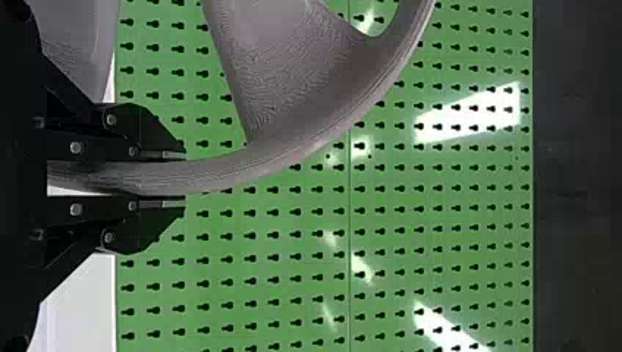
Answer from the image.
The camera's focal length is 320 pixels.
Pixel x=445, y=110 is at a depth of 30 inches.
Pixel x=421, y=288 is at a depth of 30 inches.
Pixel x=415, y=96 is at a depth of 30 inches.
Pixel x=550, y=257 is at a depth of 69 inches.
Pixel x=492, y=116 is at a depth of 31 inches.
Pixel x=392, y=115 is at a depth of 29 inches.
